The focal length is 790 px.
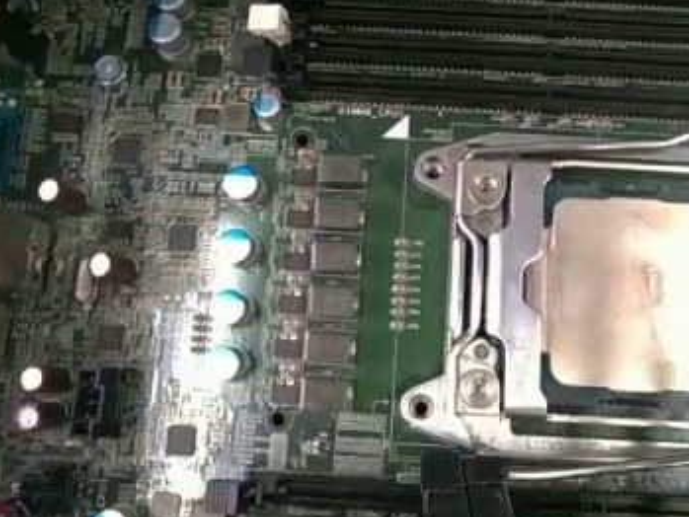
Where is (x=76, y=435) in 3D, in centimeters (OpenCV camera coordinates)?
(-5.7, 3.7, 17.7)

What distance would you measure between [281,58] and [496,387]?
0.295ft

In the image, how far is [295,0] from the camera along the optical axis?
183 mm

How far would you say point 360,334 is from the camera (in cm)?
18.4

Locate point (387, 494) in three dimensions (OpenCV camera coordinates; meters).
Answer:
(0.010, 0.051, 0.175)

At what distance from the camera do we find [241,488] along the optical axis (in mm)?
165

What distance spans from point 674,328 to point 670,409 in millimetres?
18

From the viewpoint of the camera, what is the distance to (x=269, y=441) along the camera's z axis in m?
0.18

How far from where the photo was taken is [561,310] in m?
0.17

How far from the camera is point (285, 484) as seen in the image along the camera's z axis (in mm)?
179

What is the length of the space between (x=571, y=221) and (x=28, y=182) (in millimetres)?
130

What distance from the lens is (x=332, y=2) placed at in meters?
0.19

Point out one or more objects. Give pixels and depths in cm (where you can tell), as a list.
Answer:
- cpu cover (484, 291): 17.8 cm
- thin wire lever (620, 145)

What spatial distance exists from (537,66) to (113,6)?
0.11m

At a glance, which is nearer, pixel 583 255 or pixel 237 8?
pixel 583 255

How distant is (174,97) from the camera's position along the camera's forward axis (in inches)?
7.70
